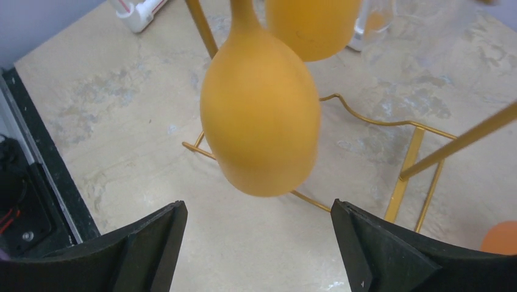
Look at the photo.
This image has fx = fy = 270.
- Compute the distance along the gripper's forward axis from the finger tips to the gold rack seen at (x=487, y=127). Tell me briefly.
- 2.1 inches in the pointing direction.
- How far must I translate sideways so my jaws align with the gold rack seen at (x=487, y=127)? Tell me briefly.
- Probably 6.2 inches right.
